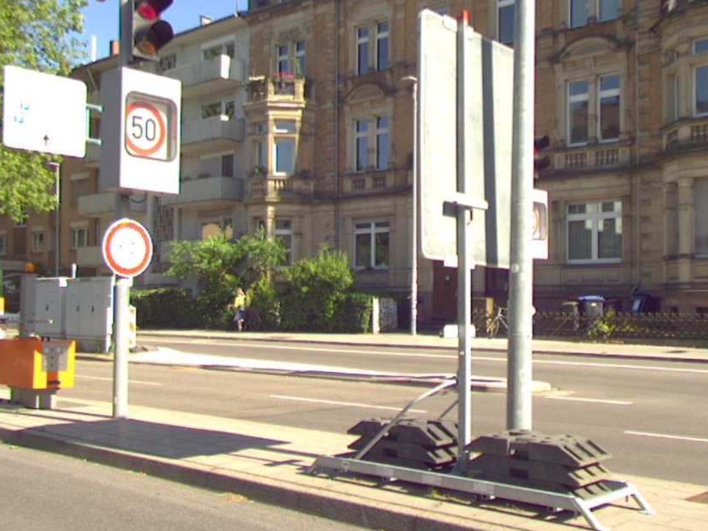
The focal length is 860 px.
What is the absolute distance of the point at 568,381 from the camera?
672 inches

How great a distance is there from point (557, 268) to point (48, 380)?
72.3ft

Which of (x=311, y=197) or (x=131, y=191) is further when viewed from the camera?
(x=131, y=191)

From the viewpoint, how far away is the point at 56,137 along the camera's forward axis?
22568 mm

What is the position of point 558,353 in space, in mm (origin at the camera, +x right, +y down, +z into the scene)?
(5508, 2296, 23058)

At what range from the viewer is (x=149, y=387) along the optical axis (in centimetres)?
1575

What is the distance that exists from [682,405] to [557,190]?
17028 mm

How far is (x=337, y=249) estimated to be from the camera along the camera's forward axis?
119 ft

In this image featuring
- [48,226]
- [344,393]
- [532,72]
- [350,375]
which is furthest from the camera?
[48,226]

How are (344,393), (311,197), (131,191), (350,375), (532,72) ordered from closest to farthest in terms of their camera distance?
1. (532,72)
2. (344,393)
3. (350,375)
4. (311,197)
5. (131,191)

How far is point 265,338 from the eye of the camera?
32.3 meters

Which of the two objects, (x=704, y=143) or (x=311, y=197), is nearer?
(x=704, y=143)

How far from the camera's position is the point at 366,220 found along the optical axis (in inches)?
1404

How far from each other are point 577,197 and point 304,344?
10.5m

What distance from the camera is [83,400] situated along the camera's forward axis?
13066mm

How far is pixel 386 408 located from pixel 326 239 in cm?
2398

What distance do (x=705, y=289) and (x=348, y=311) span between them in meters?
12.6

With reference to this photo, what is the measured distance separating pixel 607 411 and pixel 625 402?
166 cm

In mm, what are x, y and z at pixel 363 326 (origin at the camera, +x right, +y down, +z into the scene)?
(312, 2139, 30773)

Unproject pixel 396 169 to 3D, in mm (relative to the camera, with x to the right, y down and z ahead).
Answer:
(1713, -3741, 34417)

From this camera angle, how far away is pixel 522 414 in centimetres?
1193

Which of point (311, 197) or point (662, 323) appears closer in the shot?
point (662, 323)

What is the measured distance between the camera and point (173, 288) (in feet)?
143
